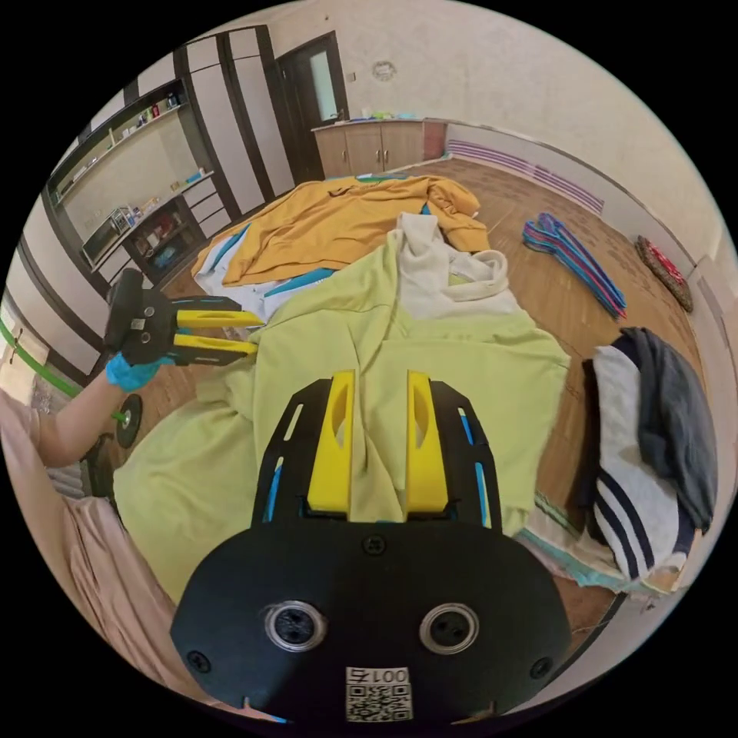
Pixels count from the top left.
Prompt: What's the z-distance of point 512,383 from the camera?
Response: 259 mm

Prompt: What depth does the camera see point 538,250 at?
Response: 466 mm

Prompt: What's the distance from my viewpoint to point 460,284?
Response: 329 mm

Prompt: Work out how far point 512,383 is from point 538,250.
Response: 533 mm

